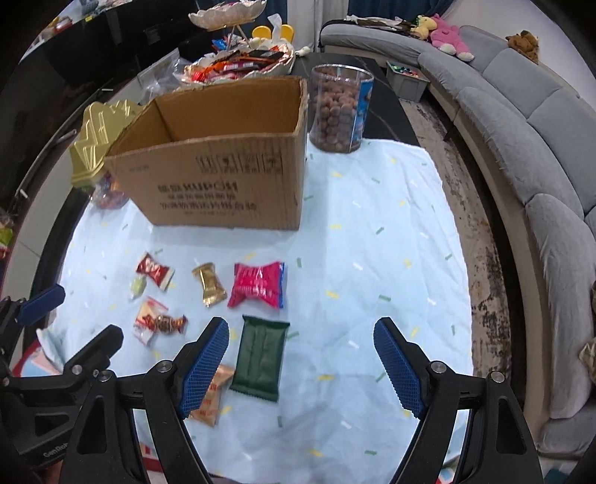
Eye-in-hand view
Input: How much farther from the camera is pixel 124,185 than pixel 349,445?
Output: 2.9 centimetres behind.
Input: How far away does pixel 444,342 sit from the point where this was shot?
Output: Roughly 23.3 centimetres from the viewpoint.
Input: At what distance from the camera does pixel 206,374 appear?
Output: Maybe 8.3 centimetres.
